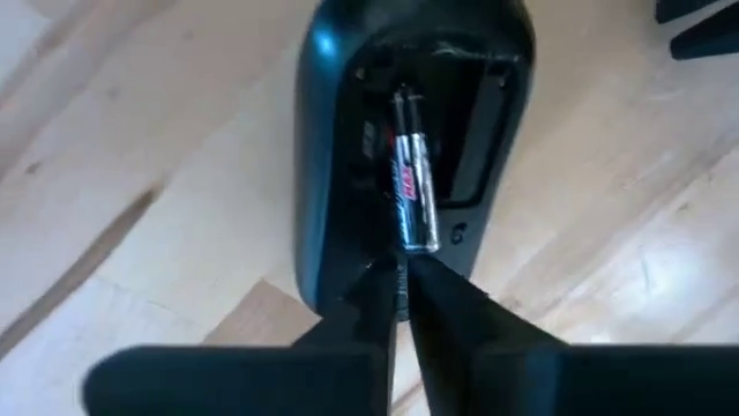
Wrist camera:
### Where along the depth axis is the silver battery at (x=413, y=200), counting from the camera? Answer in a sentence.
Along the camera's viewing axis, the silver battery at (x=413, y=200) is 0.100 metres out.

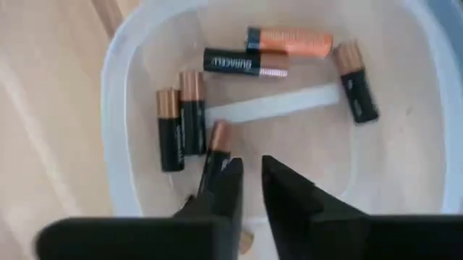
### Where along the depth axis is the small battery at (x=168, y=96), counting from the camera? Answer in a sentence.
Along the camera's viewing axis, the small battery at (x=168, y=96) is 0.142 metres out.

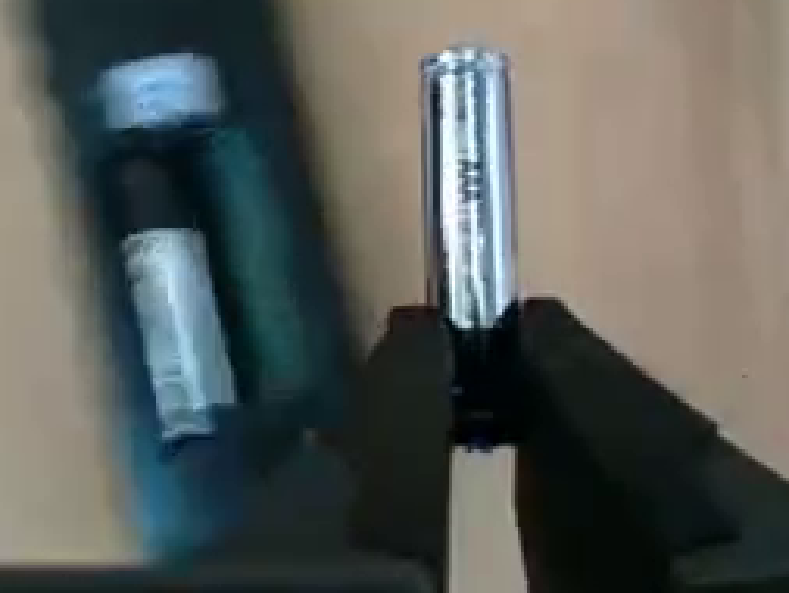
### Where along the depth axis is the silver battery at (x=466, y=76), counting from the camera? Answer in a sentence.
Along the camera's viewing axis, the silver battery at (x=466, y=76) is 0.107 metres out.

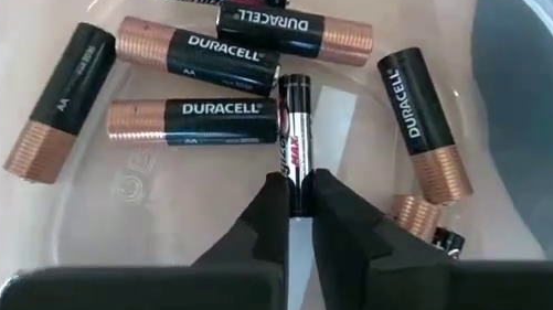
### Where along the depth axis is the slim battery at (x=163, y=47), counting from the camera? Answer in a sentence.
Along the camera's viewing axis, the slim battery at (x=163, y=47) is 0.102 metres out.

